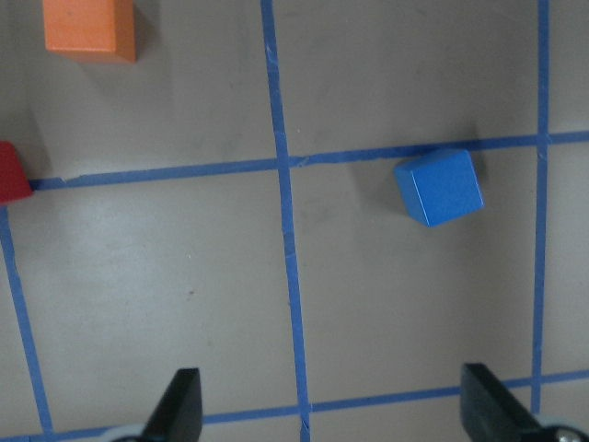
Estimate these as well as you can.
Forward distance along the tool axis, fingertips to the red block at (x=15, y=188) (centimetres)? Roughly 19.3 cm ahead of the tips.
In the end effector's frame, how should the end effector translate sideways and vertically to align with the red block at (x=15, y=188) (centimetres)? The gripper should go 24.1 cm to the left and 6.3 cm up.
